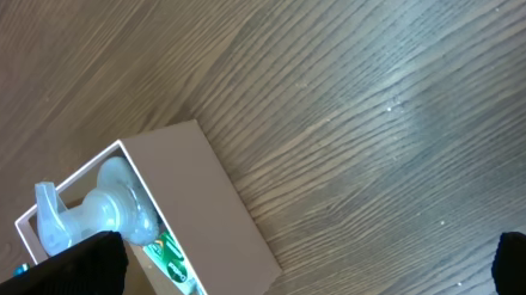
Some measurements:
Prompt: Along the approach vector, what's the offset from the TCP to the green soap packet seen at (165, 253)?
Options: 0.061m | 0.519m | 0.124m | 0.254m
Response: 0.254m

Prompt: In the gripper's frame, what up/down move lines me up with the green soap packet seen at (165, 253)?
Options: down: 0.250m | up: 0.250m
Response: down: 0.250m

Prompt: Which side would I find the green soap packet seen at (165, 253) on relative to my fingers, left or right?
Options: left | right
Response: left

